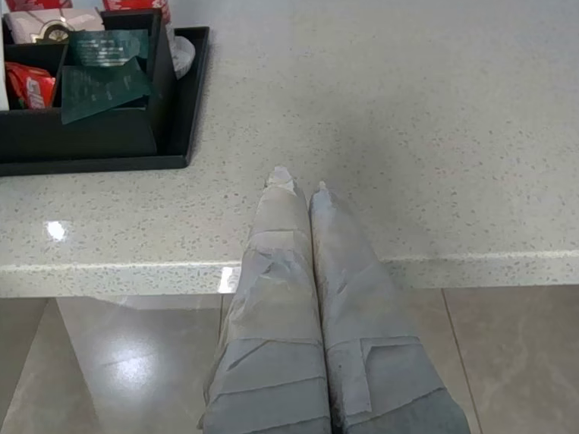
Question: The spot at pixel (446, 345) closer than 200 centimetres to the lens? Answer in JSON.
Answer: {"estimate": true}

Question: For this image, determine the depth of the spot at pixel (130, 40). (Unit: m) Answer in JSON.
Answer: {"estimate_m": 0.400}

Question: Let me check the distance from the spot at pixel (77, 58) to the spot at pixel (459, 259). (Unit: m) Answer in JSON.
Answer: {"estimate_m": 0.336}

